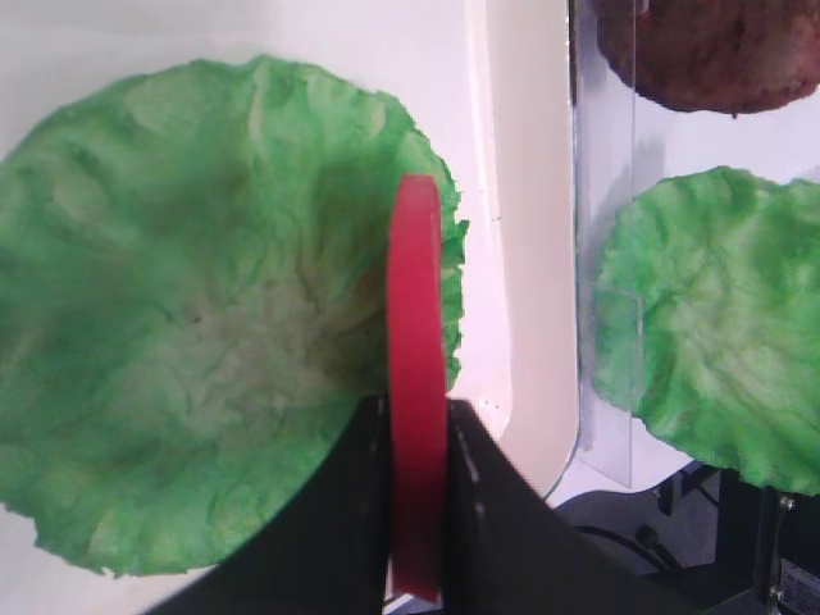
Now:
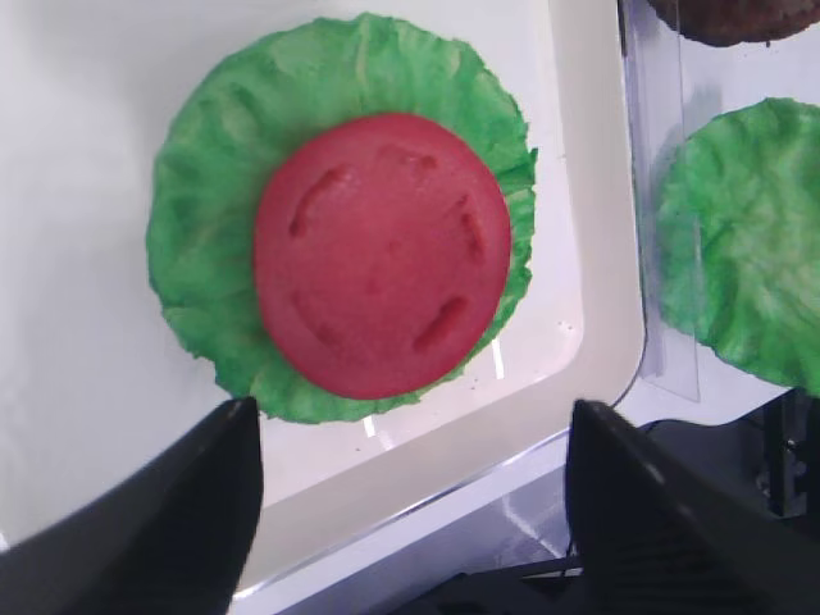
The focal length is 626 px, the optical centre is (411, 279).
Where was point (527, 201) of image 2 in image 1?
[453, 279]
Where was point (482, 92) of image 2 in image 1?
[409, 156]
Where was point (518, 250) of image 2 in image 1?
[447, 338]
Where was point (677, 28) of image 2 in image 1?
[632, 85]
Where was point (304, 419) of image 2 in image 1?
[166, 568]
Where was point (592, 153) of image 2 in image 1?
[531, 217]
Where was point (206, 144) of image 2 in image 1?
[28, 225]
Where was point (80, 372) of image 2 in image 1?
out of view
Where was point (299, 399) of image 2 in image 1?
[160, 543]
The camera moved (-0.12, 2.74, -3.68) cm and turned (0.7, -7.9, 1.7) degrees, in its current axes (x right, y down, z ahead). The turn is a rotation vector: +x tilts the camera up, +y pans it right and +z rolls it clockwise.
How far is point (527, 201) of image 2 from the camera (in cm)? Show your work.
In image 1: (453, 279)
Lens distortion: small
Without the rotation = (453, 279) rotated by (-0.7, 7.9, -1.7) degrees = (541, 284)
Shift in y = 284 - 201 = 83 px
Pixels from centre = 284 - 279 = 5 px
Depth = (focal length · move down - pixels from centre · move ahead) / shift = (626 · 2.74 - 5 · (-3.68)) / 83 = (1715.24 - (-18.4)) / 83 = 1733.64 / 83 = 20.9 cm
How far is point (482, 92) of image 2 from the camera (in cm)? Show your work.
In image 1: (409, 156)
Lens distortion: small
Without the rotation = (409, 156) rotated by (-0.7, 7.9, -1.7) degrees = (492, 162)
Shift in y = 162 - 92 = 70 px
Pixels from centre = 162 - 279 = -117 px
Depth = (focal length · move down - pixels from centre · move ahead) / shift = (626 · 2.74 - (-117) · (-3.68)) / 70 = (1715.24 - 430.56) / 70 = 1284.68 / 70 = 18.4 cm
